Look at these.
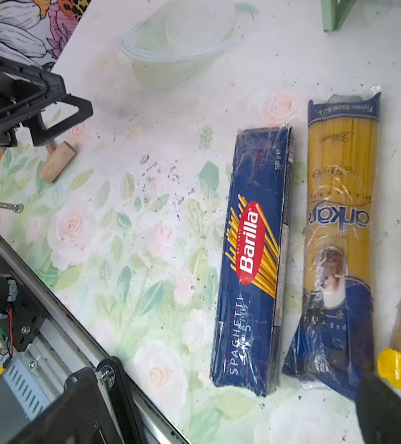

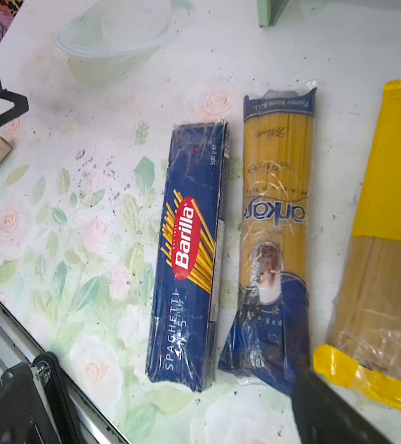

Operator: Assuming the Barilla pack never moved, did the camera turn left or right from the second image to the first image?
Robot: Left
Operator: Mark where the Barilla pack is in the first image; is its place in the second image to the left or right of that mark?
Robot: Left
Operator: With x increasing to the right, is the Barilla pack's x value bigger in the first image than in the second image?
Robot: Yes
